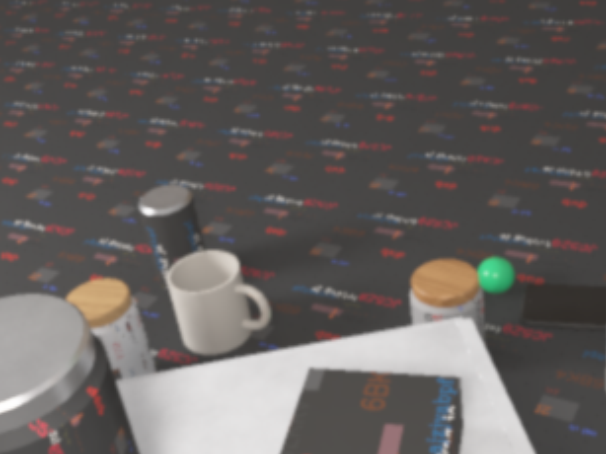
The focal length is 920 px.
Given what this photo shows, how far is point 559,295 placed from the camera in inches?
40.05

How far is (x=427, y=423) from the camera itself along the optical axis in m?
0.452

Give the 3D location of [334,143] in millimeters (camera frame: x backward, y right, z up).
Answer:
(-1417, 48, 129)

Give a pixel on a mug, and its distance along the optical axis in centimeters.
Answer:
(216,308), 99.4 centimeters

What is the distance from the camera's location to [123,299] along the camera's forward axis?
92.4 cm

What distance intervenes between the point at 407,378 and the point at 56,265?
84.7cm

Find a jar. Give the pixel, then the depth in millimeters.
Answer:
(34, 451), 371 millimeters

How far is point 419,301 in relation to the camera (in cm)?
91.7

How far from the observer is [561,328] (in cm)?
97.9

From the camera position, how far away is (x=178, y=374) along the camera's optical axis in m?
0.566

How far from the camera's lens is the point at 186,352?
103.4 centimetres

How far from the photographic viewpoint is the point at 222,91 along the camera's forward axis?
1652 mm

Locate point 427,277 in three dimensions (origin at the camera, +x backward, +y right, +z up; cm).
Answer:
(-92.7, 12.4, -5.1)
